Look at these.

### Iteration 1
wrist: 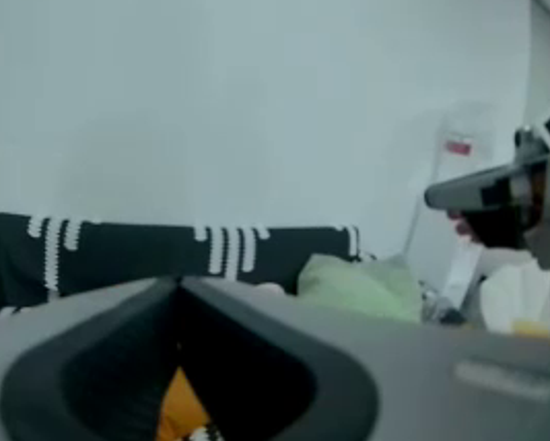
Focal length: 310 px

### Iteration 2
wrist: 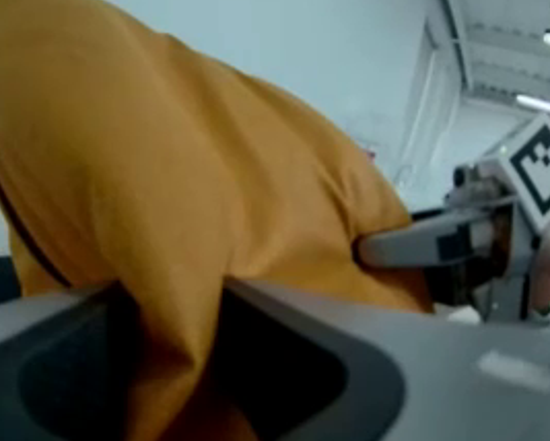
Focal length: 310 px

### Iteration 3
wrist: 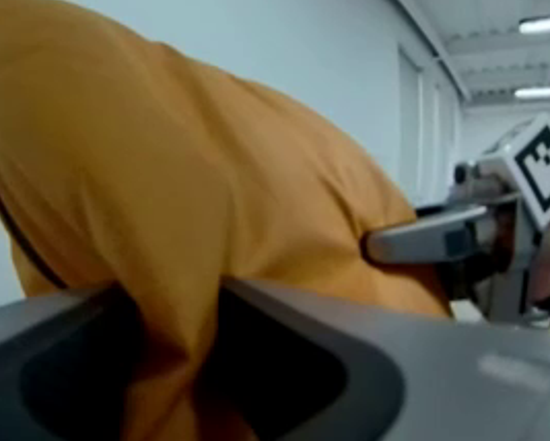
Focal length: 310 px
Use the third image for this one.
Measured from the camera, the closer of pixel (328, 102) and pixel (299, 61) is pixel (299, 61).
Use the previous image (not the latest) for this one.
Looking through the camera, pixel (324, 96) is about 160.3 cm away.
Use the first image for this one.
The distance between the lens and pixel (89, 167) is 100.5 cm.
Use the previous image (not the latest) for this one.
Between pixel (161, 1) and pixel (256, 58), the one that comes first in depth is pixel (161, 1).
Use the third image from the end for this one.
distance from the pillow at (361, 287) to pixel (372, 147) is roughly 69.2 cm
